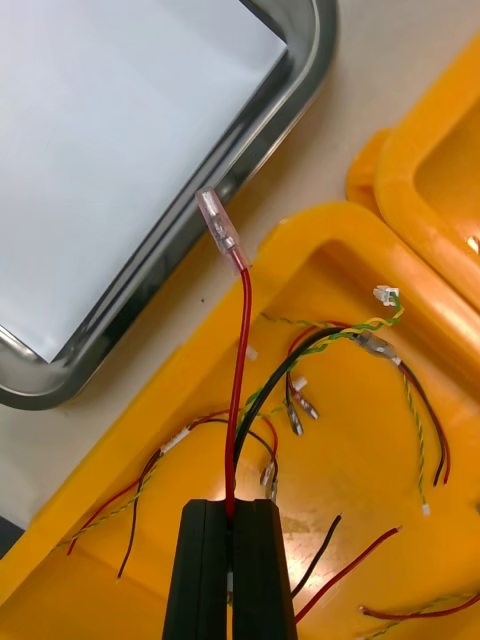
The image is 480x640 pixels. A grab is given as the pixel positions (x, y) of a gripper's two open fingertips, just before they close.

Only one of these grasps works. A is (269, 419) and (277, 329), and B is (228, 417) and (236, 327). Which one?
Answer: A

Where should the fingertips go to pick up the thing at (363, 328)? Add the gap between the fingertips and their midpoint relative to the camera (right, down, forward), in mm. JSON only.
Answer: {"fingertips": [[237, 349], [414, 340]], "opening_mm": 90, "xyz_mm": [48, 13, 200]}

